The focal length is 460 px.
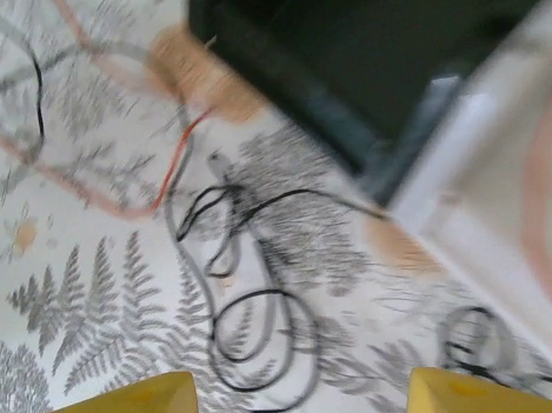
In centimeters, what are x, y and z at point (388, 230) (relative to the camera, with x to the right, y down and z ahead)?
(4.9, 1.0, 19.8)

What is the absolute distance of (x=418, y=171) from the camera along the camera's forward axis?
0.479ft

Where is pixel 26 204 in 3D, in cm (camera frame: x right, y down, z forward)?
(-14.1, -0.1, 26.5)

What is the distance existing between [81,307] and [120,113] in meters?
0.105

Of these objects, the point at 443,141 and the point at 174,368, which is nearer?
the point at 443,141

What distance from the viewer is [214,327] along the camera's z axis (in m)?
0.218

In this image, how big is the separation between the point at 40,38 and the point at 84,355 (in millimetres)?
185

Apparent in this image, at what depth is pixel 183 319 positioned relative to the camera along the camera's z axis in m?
0.224

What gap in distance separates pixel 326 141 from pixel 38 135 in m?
0.181

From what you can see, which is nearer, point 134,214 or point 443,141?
point 443,141

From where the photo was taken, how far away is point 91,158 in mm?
254

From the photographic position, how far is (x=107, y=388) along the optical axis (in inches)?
9.17

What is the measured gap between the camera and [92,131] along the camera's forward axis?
0.840 ft

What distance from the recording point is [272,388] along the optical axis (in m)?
0.206

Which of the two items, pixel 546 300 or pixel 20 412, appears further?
pixel 20 412

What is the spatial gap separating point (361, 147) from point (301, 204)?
0.180ft

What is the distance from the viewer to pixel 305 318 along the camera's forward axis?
0.672 feet

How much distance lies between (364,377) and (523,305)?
77 millimetres

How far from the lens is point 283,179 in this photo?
0.216m

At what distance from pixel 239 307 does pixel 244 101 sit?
100 mm

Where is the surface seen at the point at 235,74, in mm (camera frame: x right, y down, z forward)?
(-17, -56, 196)

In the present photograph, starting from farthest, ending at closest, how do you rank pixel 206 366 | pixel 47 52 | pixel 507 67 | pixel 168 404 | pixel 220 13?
pixel 47 52 → pixel 206 366 → pixel 220 13 → pixel 507 67 → pixel 168 404

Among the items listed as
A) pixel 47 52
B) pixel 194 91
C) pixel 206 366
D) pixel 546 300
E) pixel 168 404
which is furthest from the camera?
pixel 47 52
